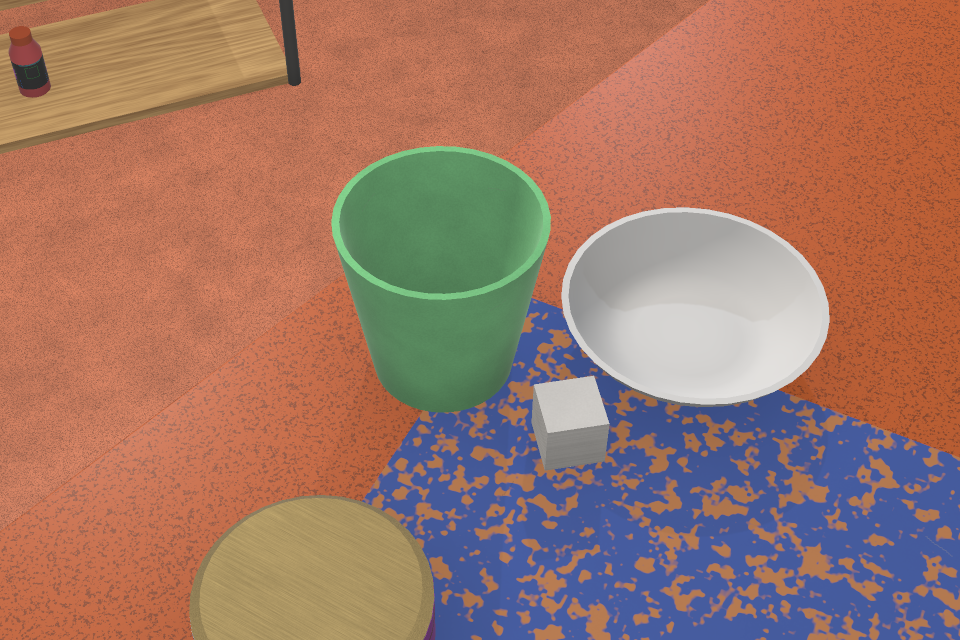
- depth of the cup at (441, 249): 610 mm
- viewer distance to the cube at (569, 423): 560 mm
- d(the surface at (419, 362), the cup at (441, 249)): 66 mm
- the surface at (407, 394) camera range: 589 mm
- the surface at (694, 499) distance to camera: 567 mm
